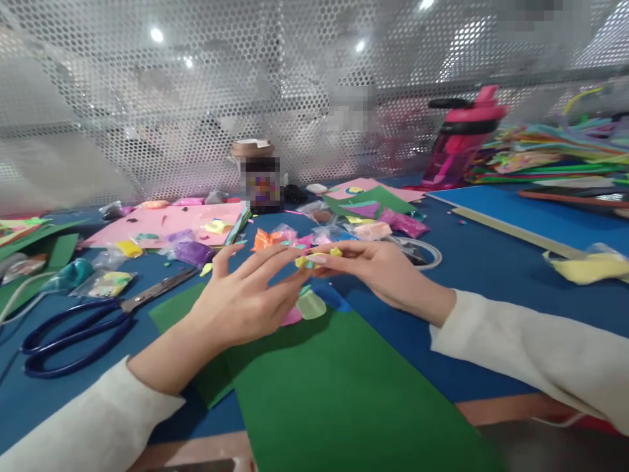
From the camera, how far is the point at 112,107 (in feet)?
1.14

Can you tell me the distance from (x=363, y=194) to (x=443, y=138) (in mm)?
262

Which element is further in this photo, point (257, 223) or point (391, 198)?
point (391, 198)

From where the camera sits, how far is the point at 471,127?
1.723 feet

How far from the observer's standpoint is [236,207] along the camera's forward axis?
47.1cm

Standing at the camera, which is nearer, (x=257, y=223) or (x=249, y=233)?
(x=249, y=233)

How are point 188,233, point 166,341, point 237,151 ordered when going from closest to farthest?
point 166,341, point 188,233, point 237,151

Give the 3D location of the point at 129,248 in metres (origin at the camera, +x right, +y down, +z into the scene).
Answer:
(-0.329, 0.030, 0.307)

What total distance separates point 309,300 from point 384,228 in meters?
0.21

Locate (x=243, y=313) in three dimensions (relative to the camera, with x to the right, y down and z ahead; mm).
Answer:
(-56, 82, 158)

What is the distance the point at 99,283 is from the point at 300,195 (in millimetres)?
453

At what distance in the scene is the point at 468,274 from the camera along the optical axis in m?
0.35

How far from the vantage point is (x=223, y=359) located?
0.18 meters

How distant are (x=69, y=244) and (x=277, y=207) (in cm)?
43.2

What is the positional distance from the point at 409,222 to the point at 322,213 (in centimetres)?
15.1

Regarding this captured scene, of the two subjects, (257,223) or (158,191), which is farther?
(158,191)

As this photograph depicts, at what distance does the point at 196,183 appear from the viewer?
1.731ft

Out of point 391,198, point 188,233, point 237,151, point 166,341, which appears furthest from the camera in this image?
point 391,198

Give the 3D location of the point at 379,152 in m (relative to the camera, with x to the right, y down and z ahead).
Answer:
(0.188, -0.337, 0.707)

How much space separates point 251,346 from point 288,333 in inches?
1.58

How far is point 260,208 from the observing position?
45.6cm

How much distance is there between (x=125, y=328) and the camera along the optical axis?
0.637ft

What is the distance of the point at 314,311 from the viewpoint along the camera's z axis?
0.24 metres
